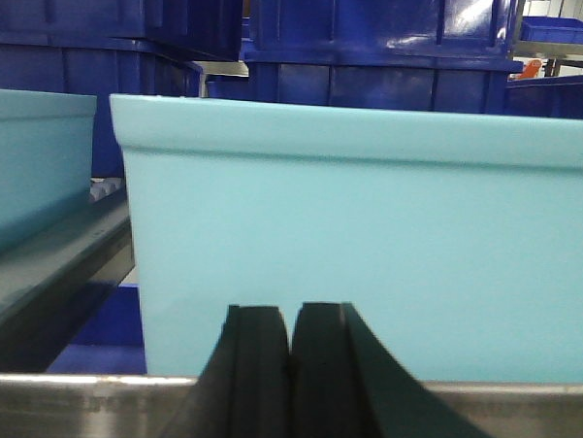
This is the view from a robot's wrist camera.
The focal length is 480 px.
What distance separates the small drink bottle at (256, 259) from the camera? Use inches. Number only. not in view
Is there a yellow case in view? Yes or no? no
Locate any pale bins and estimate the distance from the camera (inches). (385, 141), 7.0 inches
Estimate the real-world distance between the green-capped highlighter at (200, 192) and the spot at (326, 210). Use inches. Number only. not visible
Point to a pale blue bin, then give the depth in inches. (365, 252), 7.8 inches
